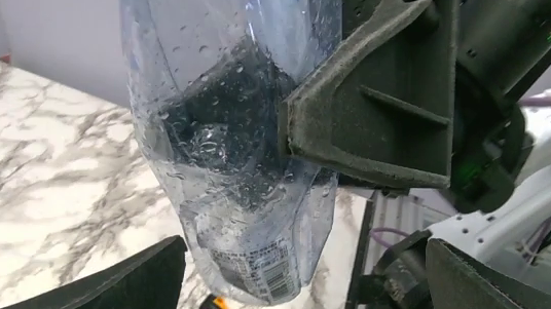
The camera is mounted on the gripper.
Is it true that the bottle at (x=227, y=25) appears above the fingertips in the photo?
yes
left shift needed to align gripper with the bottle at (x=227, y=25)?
yes
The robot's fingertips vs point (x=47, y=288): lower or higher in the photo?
higher
